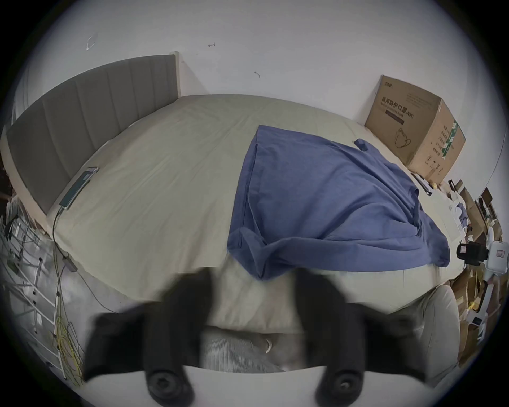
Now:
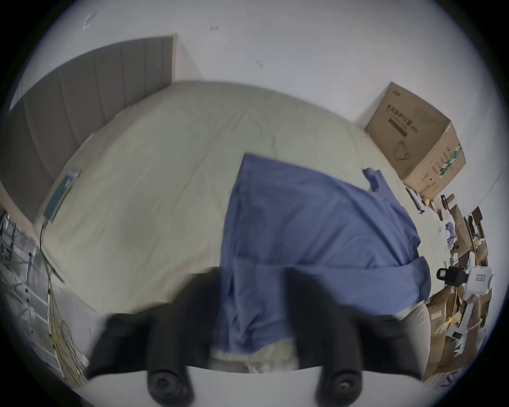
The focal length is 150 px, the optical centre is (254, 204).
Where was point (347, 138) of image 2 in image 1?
[347, 131]
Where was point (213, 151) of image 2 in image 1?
[224, 143]
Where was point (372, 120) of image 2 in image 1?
[370, 115]
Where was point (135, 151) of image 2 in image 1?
[151, 148]
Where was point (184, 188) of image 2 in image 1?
[199, 170]
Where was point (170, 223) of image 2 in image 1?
[186, 196]
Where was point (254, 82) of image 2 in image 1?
[255, 91]
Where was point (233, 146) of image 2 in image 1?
[241, 139]
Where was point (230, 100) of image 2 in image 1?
[234, 107]
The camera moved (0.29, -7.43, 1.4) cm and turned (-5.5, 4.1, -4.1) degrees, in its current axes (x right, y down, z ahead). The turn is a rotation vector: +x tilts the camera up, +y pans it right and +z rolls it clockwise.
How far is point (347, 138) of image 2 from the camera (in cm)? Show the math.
Match in image 1: (347, 131)
Lens distortion: too large to triangulate
Depth by eye ≈ 60.2 cm
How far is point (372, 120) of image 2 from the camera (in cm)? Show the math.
Match in image 1: (370, 115)
Lens distortion: too large to triangulate
Depth by eye ≈ 80.7 cm
